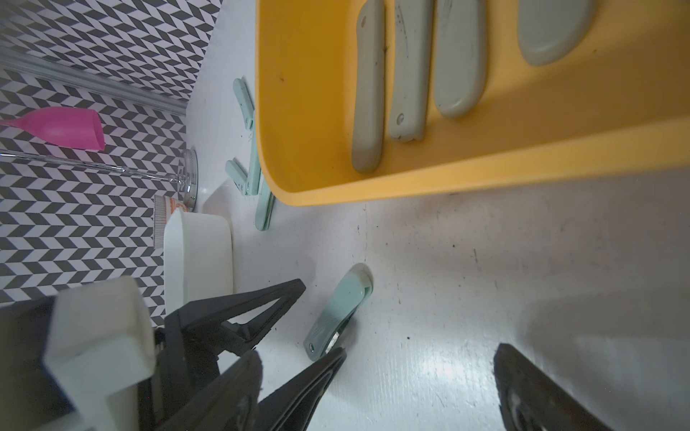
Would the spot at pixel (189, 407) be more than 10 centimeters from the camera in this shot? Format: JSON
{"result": false}
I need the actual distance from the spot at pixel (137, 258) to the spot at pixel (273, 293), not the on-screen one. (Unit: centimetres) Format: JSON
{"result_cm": 76.5}
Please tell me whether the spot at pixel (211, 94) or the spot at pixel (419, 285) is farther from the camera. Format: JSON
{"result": "spot at pixel (211, 94)"}
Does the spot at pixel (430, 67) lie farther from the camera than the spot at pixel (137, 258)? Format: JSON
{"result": false}
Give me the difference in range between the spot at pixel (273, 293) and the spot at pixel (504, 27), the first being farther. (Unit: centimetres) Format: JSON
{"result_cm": 8.4}
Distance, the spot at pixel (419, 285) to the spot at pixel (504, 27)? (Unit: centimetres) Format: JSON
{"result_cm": 11.8}
